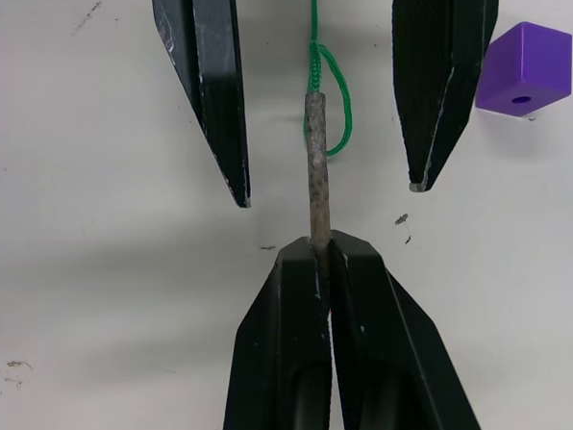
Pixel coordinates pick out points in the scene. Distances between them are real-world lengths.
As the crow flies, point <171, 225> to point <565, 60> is 0.189m.
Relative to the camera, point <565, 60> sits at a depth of 0.171m.
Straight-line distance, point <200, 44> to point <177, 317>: 0.103m.
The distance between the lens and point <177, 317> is 0.142m.
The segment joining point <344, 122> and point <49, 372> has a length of 0.148m.
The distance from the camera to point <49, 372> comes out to 0.130m.
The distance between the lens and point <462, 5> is 0.078m.
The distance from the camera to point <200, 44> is 0.073m.
